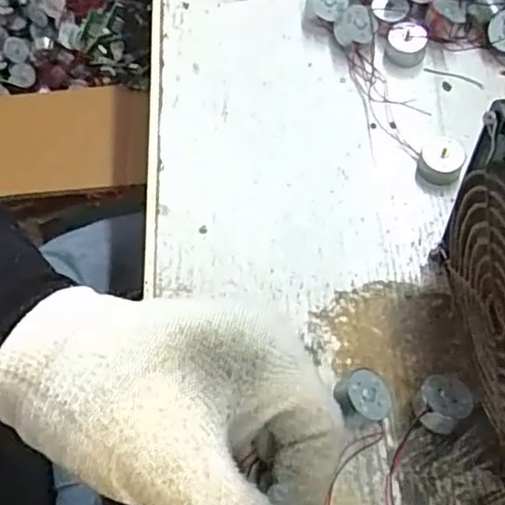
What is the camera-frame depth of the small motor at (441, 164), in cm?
33.2
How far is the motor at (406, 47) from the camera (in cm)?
36.5
